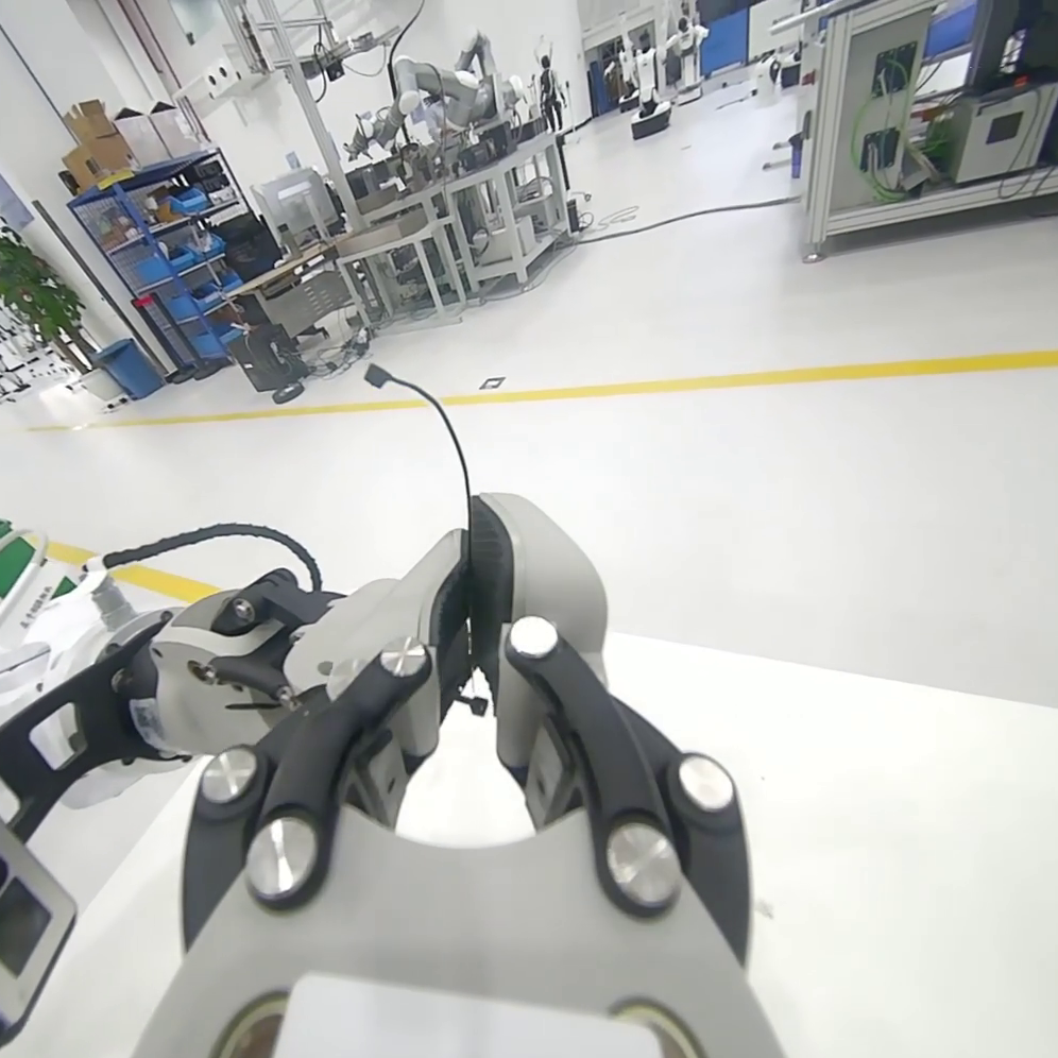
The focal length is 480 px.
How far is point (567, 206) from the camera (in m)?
4.28
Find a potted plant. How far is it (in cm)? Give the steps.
Location: (6, 266)
Edges: (1, 305), (42, 259)
Size in pixels = sqrt((42 - 1)^2 + (305 - 259)^2) = 62 px
Physical size ≈ 63.1 cm
Distance = focal length * physical size / size in pixels = 480 * 63.1 / 62 = 488.5 cm
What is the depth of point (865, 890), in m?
0.29
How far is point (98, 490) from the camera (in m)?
3.47
